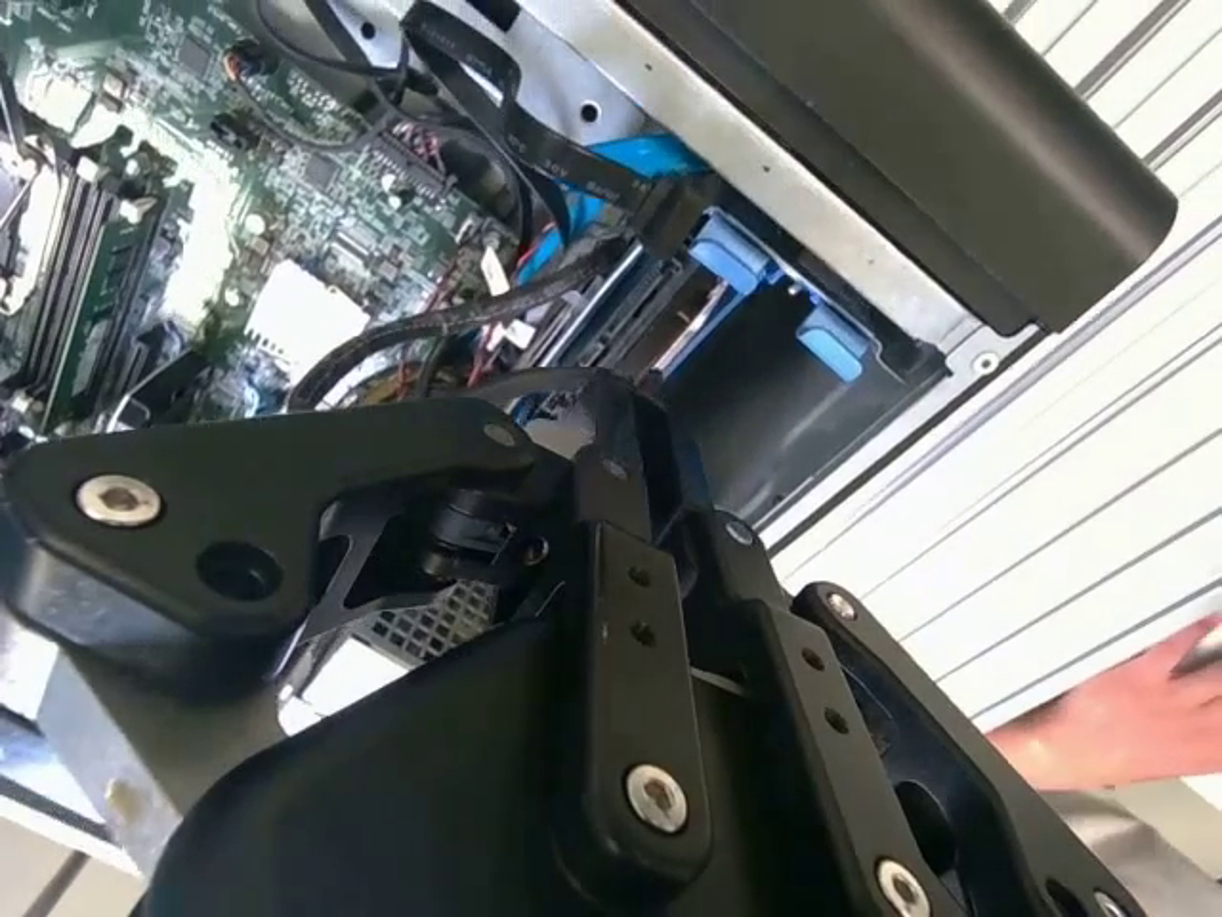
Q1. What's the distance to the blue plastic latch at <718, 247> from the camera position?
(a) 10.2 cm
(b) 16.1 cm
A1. b

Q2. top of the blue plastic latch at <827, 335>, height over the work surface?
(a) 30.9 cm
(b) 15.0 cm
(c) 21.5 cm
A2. b

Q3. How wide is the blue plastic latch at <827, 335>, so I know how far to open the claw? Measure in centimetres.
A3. 1.6 cm.

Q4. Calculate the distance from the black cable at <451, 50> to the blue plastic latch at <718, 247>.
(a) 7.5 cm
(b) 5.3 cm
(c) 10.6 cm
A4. a

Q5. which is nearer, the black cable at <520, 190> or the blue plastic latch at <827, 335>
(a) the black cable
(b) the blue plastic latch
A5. b

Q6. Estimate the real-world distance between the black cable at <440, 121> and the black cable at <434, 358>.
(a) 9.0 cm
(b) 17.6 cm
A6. a

